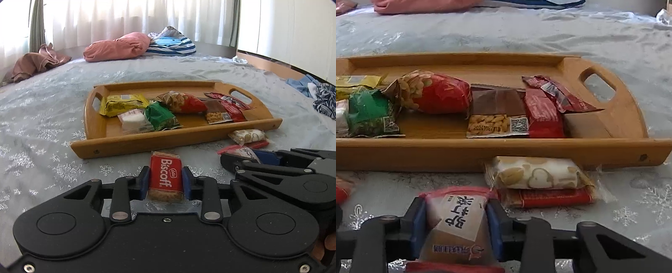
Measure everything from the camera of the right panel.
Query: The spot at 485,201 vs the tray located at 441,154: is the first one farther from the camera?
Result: nope
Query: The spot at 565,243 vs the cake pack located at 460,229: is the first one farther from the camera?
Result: nope
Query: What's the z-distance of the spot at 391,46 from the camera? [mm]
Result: 437 mm
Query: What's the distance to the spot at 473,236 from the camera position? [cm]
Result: 12.0 cm
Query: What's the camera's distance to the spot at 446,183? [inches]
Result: 7.7 in
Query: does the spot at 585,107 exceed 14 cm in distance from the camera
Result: yep
